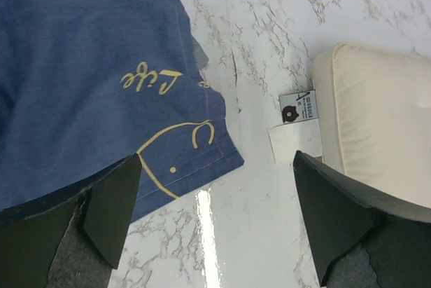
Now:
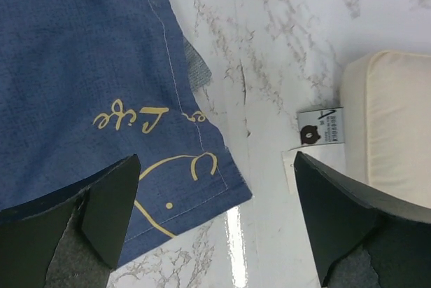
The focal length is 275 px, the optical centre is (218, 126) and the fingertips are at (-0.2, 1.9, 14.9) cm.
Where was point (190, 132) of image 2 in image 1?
[199, 93]
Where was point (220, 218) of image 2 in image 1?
[217, 182]
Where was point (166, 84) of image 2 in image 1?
[178, 56]
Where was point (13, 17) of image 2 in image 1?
out of view
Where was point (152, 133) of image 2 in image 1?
[167, 94]
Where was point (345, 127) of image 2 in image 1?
[318, 106]
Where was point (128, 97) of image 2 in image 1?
[151, 61]
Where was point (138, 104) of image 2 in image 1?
[159, 66]
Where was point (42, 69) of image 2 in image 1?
[76, 39]
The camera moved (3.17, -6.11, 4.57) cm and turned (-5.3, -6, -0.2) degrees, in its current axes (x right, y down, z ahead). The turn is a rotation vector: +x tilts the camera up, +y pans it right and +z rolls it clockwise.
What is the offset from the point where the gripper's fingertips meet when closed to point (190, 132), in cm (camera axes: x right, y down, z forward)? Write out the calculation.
Same point in image 1: (199, 93)
Lens distortion: small
Corrected for the turn = (199, 93) rotated by (5.3, 6, 0.2) degrees = (228, 67)
Disparity in y = 67 - 132 = -65 px
Pixels from centre = 67 - 126 = -59 px
Depth = (focal length * move down - pixels from centre * move ahead) / disparity = (275 * (-6.11) - (-59) * 4.57) / (-65) = (-1680.25 - (-269.63)) / (-65) = -1410.62 / (-65) = 21.7 cm
Right of the camera = (x - centre x) * depth / focal length = (190 - 218) * 21.7 / 275 = -2.2 cm
Down from the camera = (y - centre y) * depth / focal length = (132 - 126) * 21.7 / 275 = 0.5 cm
Offset = (right, down, depth) - fingertips = (-2.2, 0.5, 21.7) - (-0.2, 1.9, 14.9) = (-2.0, -1.4, 6.8) cm
Is that point where the fingertips would close? no
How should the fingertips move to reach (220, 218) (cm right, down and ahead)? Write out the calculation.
Same point in image 1: (217, 182)
Lens distortion: small
Corrected for the turn = (217, 182) rotated by (5.3, 6, 0.2) degrees = (246, 156)
Disparity in y = 156 - 218 = -62 px
Pixels from centre = 156 - 126 = 30 px
Depth = (focal length * move down - pixels from centre * move ahead) / disparity = (275 * (-6.11) - 30 * 4.57) / (-62) = (-1680.25 - 137.1) / (-62) = -1817.35 / (-62) = 29.3 cm
Right of the camera = (x - centre x) * depth / focal length = (220 - 218) * 29.3 / 275 = 0.2 cm
Down from the camera = (y - centre y) * depth / focal length = (218 - 126) * 29.3 / 275 = 9.8 cm
Offset = (right, down, depth) - fingertips = (0.2, 9.8, 29.3) - (-0.2, 1.9, 14.9) = (0.4, 7.9, 14.4) cm
Is that point where the fingertips would close? no
